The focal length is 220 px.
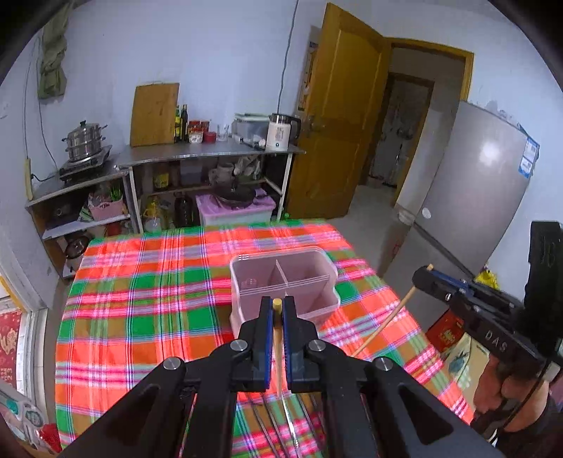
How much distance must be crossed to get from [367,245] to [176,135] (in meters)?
1.867

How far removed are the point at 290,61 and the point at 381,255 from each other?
6.192 feet

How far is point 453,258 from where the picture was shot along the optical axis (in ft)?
2.834

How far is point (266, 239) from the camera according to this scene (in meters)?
0.586

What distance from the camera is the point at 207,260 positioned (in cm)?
48.0

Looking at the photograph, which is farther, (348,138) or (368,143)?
(368,143)

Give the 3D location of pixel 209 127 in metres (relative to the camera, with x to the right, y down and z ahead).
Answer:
(-0.514, -0.873, 1.357)

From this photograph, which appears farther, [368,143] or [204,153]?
[368,143]

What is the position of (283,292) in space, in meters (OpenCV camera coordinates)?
(0.006, 0.066, 0.304)

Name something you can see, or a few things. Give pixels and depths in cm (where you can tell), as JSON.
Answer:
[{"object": "light wooden chopstick", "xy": [278, 348]}, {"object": "yellow door", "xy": [337, 116], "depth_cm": 143.0}, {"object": "grey fridge", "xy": [475, 197]}, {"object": "plaid tablecloth", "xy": [140, 317], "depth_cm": 32.2}, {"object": "pink divided utensil holder", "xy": [284, 282], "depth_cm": 31.0}]

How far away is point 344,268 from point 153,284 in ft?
1.442

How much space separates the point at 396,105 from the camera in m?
2.624

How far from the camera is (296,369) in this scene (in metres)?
0.069

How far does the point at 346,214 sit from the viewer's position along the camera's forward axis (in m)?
2.322

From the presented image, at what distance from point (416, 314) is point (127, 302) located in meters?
1.464

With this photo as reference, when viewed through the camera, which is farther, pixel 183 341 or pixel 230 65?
pixel 230 65

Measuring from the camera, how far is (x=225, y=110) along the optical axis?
134.2cm

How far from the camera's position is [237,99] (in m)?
1.330
